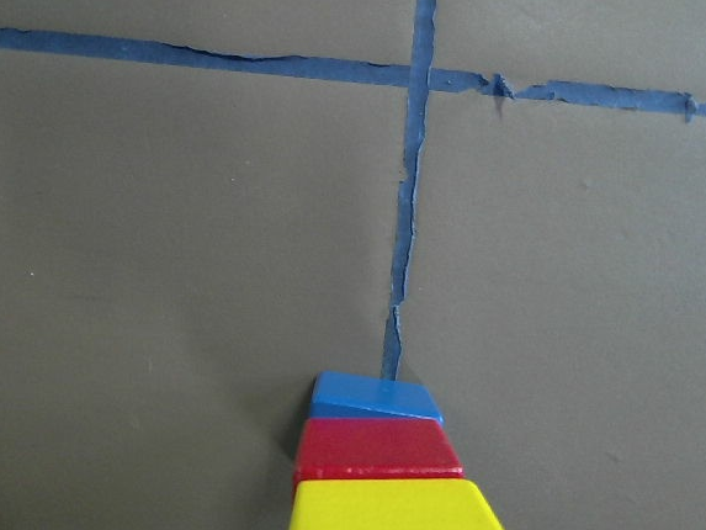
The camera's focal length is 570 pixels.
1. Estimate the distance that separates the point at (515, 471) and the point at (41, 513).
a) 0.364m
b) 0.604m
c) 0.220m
c
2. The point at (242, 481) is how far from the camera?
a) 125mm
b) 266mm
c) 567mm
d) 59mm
b
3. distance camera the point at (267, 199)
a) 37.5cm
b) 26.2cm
b
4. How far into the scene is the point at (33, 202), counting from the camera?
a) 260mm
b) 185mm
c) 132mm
a
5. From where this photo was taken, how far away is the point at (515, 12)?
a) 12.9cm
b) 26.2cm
b
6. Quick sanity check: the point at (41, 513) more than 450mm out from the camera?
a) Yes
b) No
b
